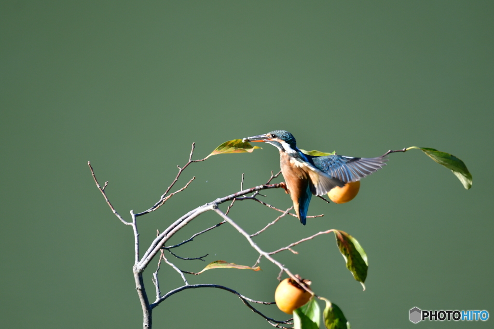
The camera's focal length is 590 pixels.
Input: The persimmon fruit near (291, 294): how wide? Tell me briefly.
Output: The persimmon fruit near (291, 294): about 39 mm.
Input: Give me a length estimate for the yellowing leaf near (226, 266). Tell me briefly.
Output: 73 mm end to end.
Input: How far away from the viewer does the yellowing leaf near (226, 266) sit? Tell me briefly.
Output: I'd say 644 mm.
